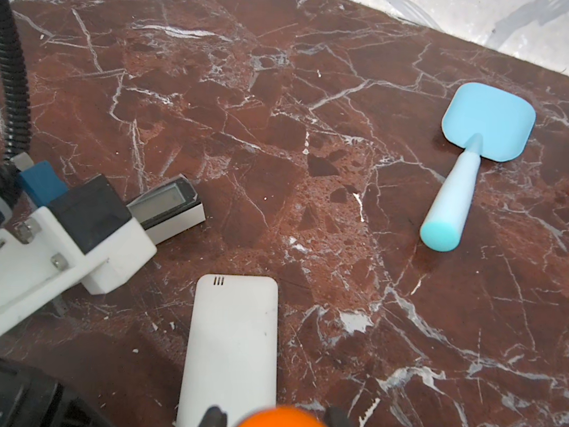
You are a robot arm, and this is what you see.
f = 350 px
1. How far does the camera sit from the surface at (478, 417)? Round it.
roughly 8 in
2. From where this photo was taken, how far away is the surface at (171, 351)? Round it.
roughly 9 in
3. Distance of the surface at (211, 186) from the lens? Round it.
roughly 12 in
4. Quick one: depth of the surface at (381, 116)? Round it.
roughly 14 in
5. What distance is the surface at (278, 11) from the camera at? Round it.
roughly 18 in
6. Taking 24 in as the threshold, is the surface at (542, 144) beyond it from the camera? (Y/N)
N
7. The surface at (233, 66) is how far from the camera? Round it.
roughly 15 in
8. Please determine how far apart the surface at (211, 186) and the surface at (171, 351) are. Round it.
roughly 5 in
